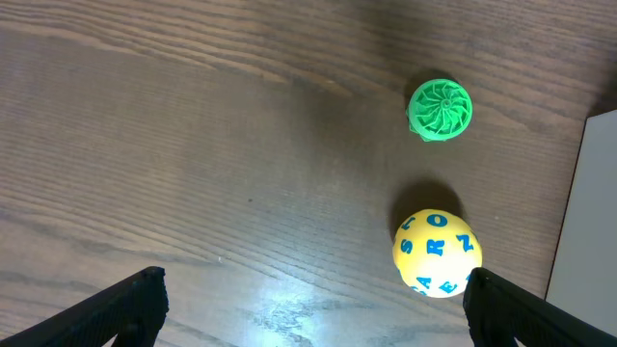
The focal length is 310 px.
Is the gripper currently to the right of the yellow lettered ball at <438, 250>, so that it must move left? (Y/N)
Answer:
N
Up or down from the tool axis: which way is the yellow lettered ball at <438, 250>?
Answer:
down
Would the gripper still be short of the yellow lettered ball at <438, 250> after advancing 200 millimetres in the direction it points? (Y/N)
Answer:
N
